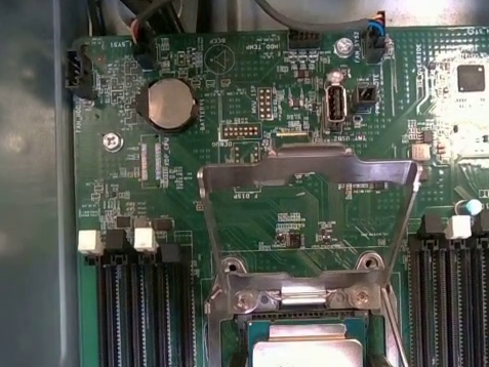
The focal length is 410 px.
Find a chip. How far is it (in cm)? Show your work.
Position in the image: (470, 74)
Opposite edges: (457, 78), (484, 78)
Apparent size = 484 - 457 = 27 px
Physical size ≈ 1.1 cm
Depth = focal length · physical size / apparent size = 410 · 1.1 / 27 = 16.7 cm
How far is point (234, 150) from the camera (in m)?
0.164
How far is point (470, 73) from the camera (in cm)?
16.4
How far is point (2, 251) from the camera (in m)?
0.124
